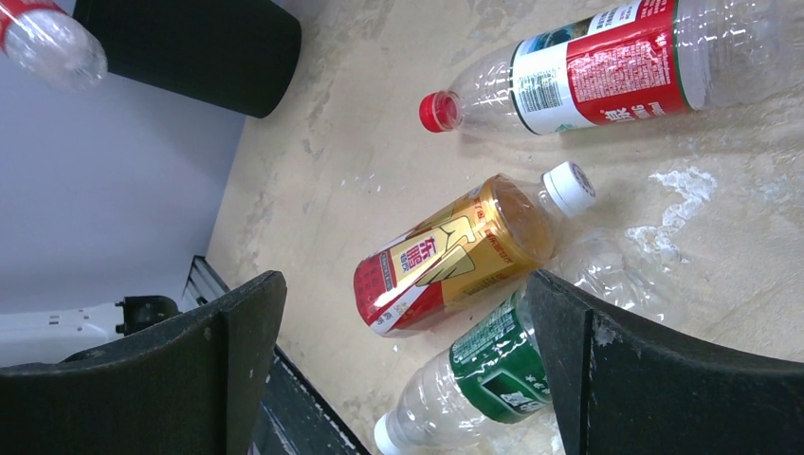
If a pointer moved straight across the picture from left to right, would it pass the red-and-white label at (595,76) before the red cap at (436,108)?
(1) no
(2) yes
Answer:
1
To push the red-and-white label at (595,76) toward the red cap at (436,108), should I put my hand on the right or left side of the red-and-white label at (595,76), as seen from the camera?
(1) right
(2) left
Answer:
1
In pixel coordinates with the origin at the top-left and y increasing downward, which has the larger y value: the green label at (495,360) or the red cap at (436,108)?
(1) the red cap
(2) the green label
Answer:
2
Does the green label at (495,360) fail to be nearer the lens than the red cap at (436,108)?
(1) no
(2) yes
Answer:
1
